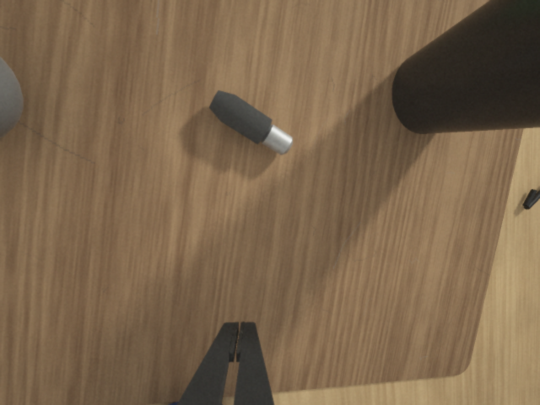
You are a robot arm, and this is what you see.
The spot at (x=106, y=76) or the spot at (x=460, y=224), farther from camera?
A: the spot at (x=106, y=76)
B: the spot at (x=460, y=224)
Answer:
B
How much greater is the camera distance to the spot at (x=197, y=288) than to the cup @ (x=475, y=73)?
A: 2.1 inches
B: 1.1 inches
Answer:
B
What's the depth of the plug @ (x=250, y=121) in this frame?
A: 2.8 inches
B: 4.3 inches
Answer:
B
